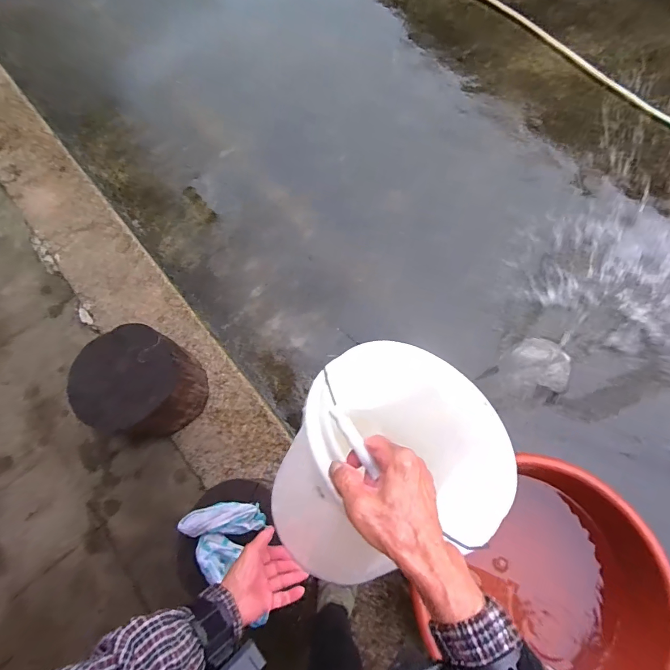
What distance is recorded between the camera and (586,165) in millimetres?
1486

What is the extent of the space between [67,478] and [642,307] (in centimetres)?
198.5

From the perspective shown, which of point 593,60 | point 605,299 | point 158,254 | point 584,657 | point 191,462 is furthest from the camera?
point 593,60

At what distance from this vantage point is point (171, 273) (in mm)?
1535

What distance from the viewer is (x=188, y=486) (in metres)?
1.193

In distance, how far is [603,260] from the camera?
1.423 metres

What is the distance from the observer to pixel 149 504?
121.2 cm

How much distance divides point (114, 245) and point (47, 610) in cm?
121.4

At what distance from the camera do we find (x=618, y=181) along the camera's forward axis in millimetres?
1477

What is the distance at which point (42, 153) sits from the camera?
1.722 m

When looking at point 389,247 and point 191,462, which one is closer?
point 191,462

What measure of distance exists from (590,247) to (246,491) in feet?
4.713

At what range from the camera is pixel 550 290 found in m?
1.373

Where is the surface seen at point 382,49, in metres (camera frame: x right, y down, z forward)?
(0.241, -1.453, 2.003)

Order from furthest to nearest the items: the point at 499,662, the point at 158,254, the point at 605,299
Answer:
the point at 158,254 → the point at 605,299 → the point at 499,662

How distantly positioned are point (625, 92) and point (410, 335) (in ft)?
4.382

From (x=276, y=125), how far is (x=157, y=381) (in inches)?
50.85

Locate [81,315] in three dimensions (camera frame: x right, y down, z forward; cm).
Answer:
(-90.9, -7.0, 140.9)

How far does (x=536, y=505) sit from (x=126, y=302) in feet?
4.761

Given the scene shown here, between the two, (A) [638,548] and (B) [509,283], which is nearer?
(A) [638,548]

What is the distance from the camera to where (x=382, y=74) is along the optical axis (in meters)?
1.917

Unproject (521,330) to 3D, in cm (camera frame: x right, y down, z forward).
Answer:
(63.8, -1.7, 134.8)

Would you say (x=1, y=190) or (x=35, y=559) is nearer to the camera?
(x=35, y=559)
